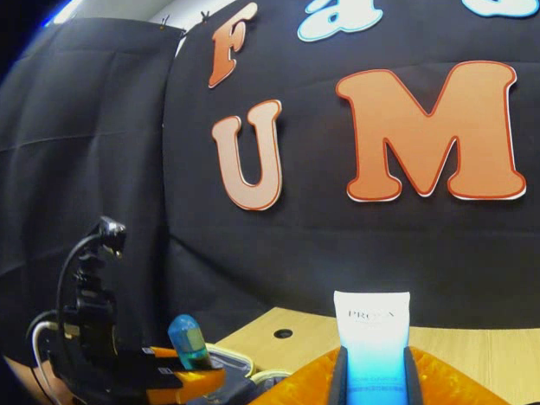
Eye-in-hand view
The tube seen at (374, 358) sits 4.4 inches from the camera.
Of the spot at (236, 324) and the spot at (349, 344), nearest the camera position is the spot at (349, 344).
The camera is separated from the spot at (381, 101) by 18.4 inches.
For the spot at (239, 196) versus the spot at (513, 197), closer to the camera is the spot at (513, 197).
Straight-line distance, the tube seen at (374, 358) to the spot at (239, 196): 27.0 inches.
The spot at (504, 252) lies at roughly 14.7 inches from the camera.
Going straight from the spot at (349, 344) to the spot at (381, 101) covers 19.1 inches.
